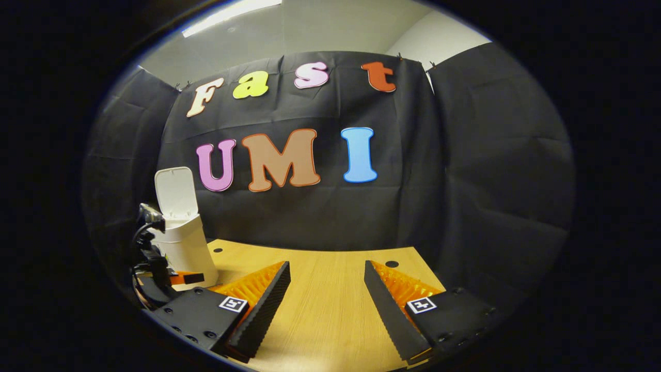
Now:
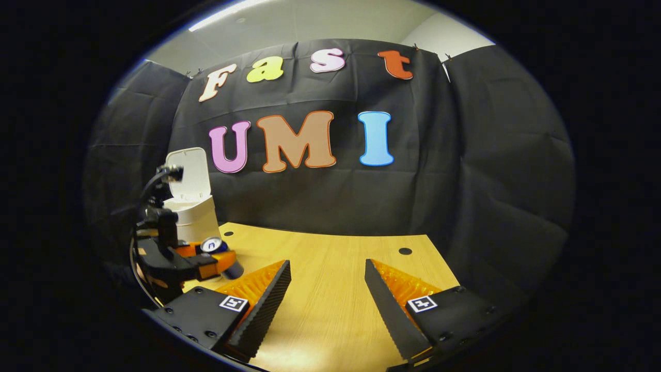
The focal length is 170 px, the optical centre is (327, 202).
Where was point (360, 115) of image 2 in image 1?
[343, 132]
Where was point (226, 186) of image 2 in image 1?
[214, 204]
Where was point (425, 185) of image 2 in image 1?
[410, 199]
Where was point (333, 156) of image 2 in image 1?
[317, 174]
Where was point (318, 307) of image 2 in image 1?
[306, 322]
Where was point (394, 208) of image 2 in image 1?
[379, 223]
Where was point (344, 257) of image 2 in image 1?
[331, 270]
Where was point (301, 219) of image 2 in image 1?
[288, 236]
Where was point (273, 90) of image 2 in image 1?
[259, 107]
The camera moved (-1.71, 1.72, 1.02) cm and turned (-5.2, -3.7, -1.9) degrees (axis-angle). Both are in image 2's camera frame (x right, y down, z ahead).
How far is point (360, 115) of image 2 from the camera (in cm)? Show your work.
In image 1: (343, 132)
Lens distortion: too large to triangulate
Depth ≈ 63.1 cm
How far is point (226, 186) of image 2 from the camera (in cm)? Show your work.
In image 1: (214, 204)
Lens distortion: too large to triangulate
Depth ≈ 79.4 cm
